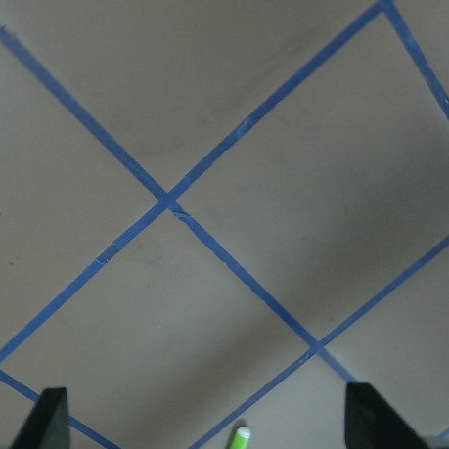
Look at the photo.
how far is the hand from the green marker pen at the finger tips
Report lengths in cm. 39.3
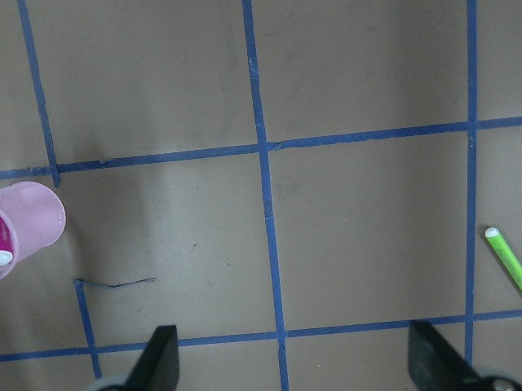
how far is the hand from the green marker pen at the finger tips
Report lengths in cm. 37.9
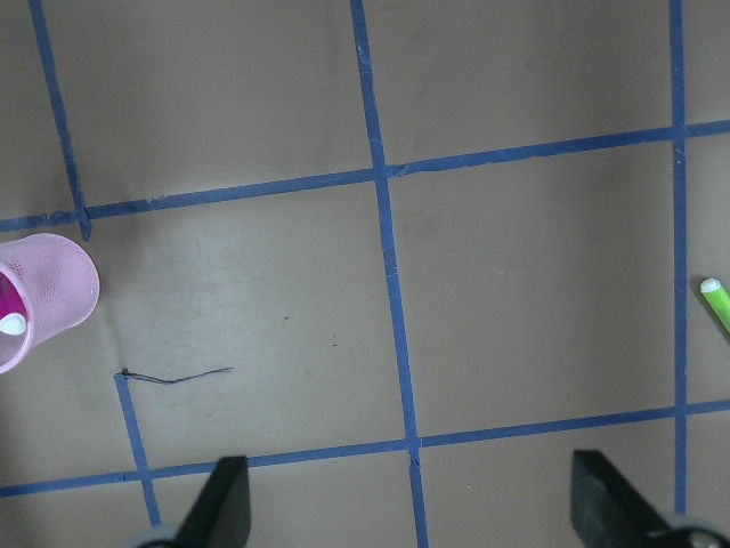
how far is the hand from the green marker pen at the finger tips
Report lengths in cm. 38.4
